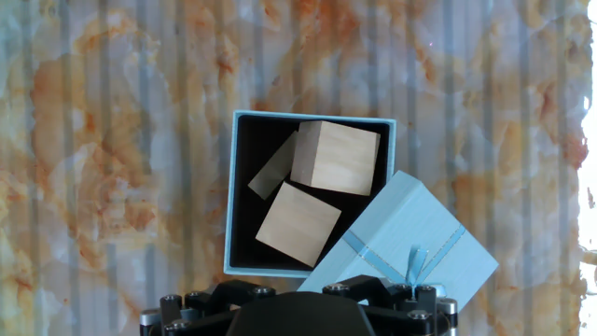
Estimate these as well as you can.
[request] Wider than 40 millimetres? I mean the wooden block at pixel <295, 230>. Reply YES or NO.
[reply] YES
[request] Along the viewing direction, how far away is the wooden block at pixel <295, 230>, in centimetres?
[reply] ~38.7 centimetres
